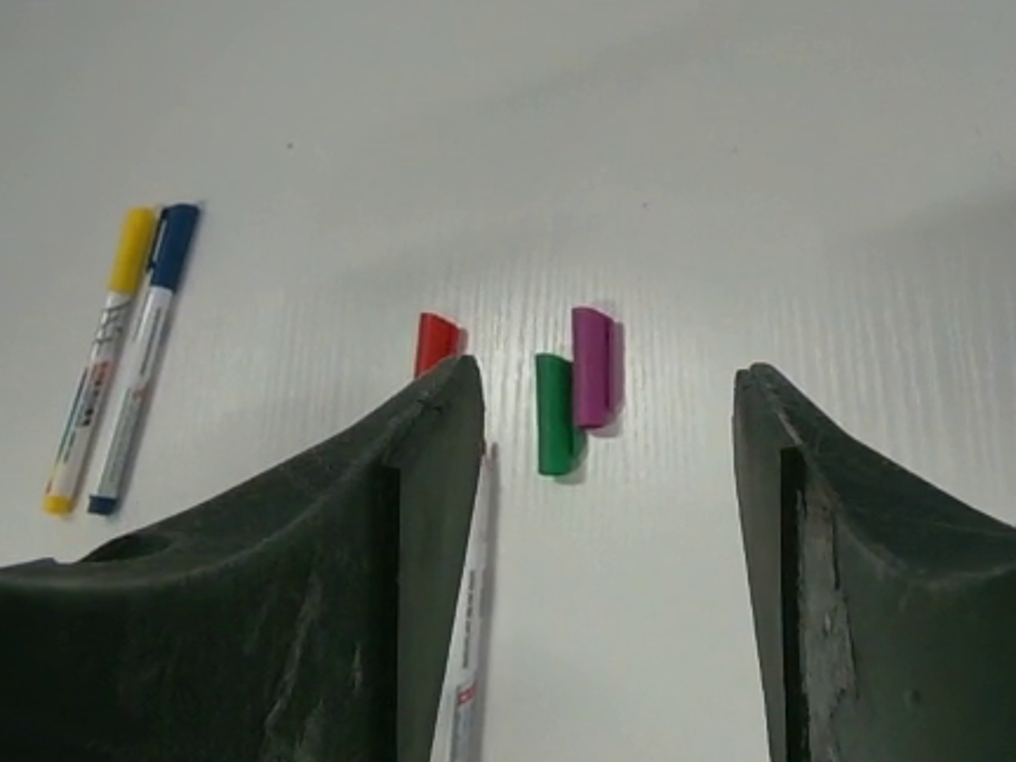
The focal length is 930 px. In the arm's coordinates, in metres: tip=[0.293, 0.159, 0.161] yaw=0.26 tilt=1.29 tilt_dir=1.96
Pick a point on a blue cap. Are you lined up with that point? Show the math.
Blue cap: at (179, 222)
Going straight down, the gripper lands at: (837, 498)
Offset right in the picture: about -0.292 m
Offset up in the picture: about 0.137 m
Picture right, in the arm's axes = (cos(yaw), sin(yaw)) = (cos(0.26), sin(0.26)) = (0.966, 0.257)
Picture up, in the arm's axes = (-sin(yaw), cos(yaw)) = (-0.257, 0.966)
Move = offset right * picture right + offset up * picture up = -0.292 * (0.966, 0.257) + 0.137 * (-0.257, 0.966) = (-0.317, 0.057) m
Goal = tip + move = (0.293, 0.159) + (-0.317, 0.057) = (-0.024, 0.216) m
Distance to move = sqrt((-0.317)^2 + 0.057^2) = 0.322 m
Lined up (within 0.02 m)? 0.322 >= 0.02, so no
